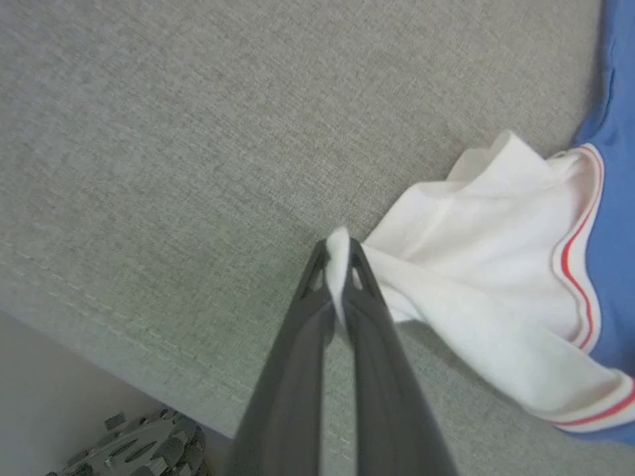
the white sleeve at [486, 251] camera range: 5 in.
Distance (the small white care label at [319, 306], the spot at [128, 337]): Not in frame.
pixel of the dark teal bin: Not in this picture.
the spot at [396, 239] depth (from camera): 5 in.
